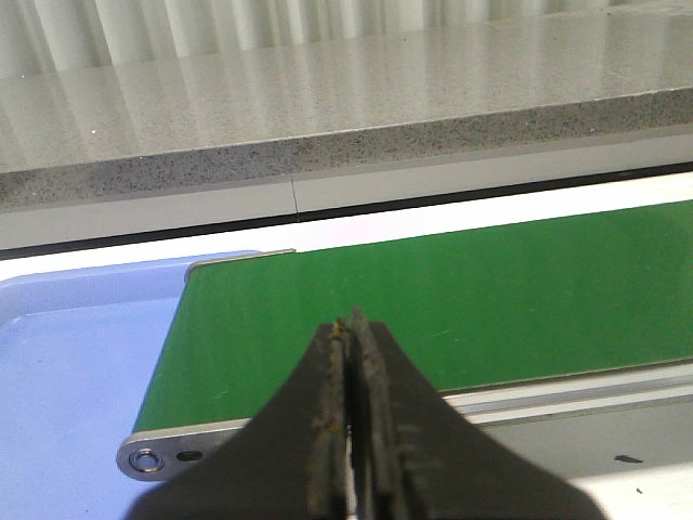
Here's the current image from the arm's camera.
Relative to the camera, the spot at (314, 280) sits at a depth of 343mm.
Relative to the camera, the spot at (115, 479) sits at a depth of 307mm.
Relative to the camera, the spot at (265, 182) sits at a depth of 552mm.
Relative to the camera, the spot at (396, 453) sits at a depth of 69mm.
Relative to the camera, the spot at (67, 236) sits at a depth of 563mm.
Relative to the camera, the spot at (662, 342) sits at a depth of 259mm.
